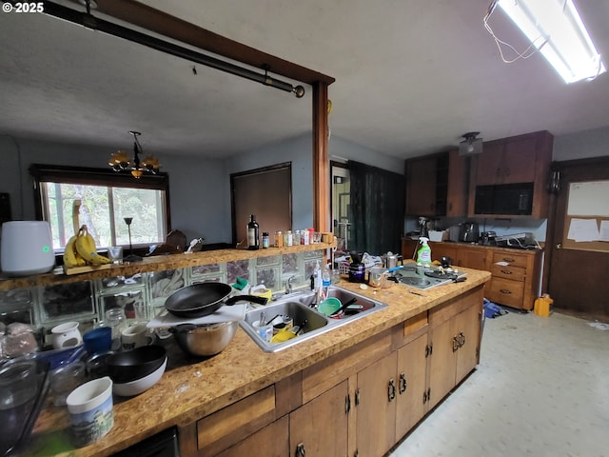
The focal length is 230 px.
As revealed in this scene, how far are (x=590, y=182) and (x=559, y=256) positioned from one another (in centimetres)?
97

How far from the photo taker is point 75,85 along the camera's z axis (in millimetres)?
1671

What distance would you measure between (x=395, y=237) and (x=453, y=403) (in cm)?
277

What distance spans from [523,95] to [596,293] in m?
2.75

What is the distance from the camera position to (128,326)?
1018 mm

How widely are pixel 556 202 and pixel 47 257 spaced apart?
4.84 metres

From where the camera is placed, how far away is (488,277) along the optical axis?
1865 millimetres

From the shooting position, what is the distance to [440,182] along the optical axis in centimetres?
385

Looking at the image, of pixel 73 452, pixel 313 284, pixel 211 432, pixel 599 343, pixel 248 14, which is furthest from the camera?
pixel 599 343

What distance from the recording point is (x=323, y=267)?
173cm

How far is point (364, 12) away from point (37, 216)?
10.8ft

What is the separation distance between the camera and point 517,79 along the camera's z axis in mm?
1674

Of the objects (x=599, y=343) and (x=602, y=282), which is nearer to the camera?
(x=599, y=343)

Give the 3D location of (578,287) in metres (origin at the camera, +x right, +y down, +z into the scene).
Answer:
(3.48, 0.75, 2.96)

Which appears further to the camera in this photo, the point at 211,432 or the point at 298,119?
the point at 298,119

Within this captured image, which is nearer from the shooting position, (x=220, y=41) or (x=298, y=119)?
(x=220, y=41)

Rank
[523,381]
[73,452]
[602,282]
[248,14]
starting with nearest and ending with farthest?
[73,452] → [248,14] → [523,381] → [602,282]

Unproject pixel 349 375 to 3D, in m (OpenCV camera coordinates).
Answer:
(0.21, 0.67, 1.05)

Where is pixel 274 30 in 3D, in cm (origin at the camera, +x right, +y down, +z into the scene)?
(-16, -103, 121)

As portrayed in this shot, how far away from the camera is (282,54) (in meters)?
1.41

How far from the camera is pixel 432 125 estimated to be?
2576mm

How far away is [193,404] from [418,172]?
4.30 metres

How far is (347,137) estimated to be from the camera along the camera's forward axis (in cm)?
299
